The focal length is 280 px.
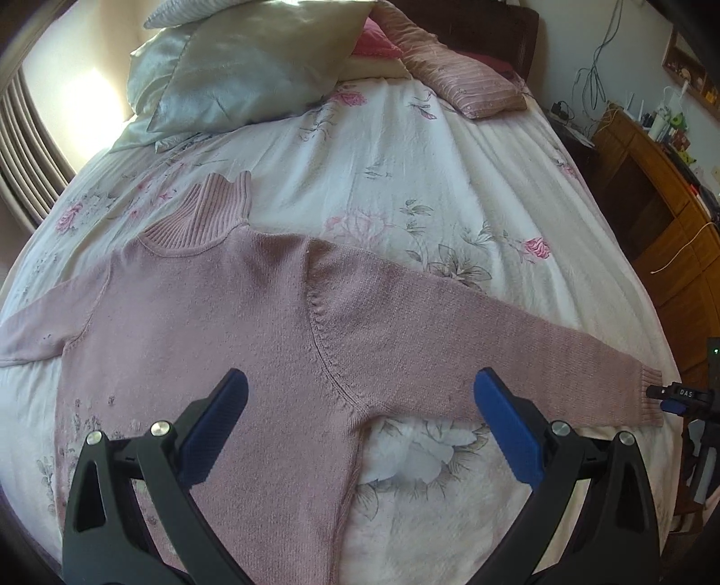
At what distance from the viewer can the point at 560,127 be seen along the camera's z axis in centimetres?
103.5

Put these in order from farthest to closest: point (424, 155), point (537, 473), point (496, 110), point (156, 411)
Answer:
1. point (496, 110)
2. point (424, 155)
3. point (156, 411)
4. point (537, 473)

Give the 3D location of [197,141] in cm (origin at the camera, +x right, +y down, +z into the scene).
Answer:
(-38.1, -35.7, 48.3)

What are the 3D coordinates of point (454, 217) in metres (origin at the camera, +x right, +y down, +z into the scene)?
(0.132, -0.111, 0.366)

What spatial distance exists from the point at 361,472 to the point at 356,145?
0.48 meters

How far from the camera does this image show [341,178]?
389 mm

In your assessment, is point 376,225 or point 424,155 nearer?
point 376,225

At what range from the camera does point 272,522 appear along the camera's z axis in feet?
0.57

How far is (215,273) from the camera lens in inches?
11.09

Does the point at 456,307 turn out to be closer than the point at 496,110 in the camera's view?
Yes

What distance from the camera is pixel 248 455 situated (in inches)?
8.06

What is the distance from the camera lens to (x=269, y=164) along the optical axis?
402mm

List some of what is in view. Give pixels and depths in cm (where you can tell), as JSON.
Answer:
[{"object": "pillows", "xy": [252, 68]}, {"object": "bed", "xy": [405, 171], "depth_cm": 42.0}]

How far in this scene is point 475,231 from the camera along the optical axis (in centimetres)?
34.9

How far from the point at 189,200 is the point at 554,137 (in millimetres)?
995

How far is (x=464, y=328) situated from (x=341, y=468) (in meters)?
0.18

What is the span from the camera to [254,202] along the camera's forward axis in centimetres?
35.0

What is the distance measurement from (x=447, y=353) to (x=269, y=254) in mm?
209
